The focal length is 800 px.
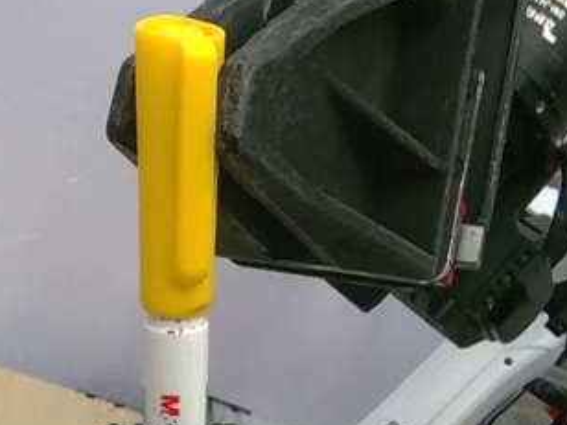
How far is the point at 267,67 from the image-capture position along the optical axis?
4.54 inches

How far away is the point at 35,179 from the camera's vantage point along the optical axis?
688 millimetres

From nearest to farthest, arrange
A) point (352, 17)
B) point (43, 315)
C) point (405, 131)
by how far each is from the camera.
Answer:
point (352, 17) < point (405, 131) < point (43, 315)

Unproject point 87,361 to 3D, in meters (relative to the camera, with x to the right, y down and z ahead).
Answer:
(-0.195, 0.147, 0.763)

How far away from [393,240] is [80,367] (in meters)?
0.664

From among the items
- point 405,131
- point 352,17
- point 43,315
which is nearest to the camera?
point 352,17

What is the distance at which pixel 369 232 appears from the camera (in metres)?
0.147

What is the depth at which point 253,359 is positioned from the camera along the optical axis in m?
0.796

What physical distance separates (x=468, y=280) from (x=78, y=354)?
540 millimetres

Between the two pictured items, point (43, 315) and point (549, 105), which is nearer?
point (549, 105)

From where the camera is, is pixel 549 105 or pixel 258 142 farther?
pixel 549 105

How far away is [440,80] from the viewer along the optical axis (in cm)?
17.9

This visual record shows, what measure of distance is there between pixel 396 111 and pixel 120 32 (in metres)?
0.517

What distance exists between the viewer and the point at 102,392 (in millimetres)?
777

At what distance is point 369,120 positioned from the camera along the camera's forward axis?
150mm

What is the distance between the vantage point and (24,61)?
649 millimetres

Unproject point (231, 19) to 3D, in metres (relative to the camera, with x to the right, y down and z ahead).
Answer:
(-0.009, -0.033, 0.142)

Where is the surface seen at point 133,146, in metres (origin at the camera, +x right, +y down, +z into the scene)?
(-0.022, -0.009, 0.114)

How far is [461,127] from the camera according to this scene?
178 millimetres

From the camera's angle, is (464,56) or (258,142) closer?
(258,142)

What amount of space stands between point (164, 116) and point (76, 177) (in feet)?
2.001

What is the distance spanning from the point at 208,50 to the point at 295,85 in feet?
0.076

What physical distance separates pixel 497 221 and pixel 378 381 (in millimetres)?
552
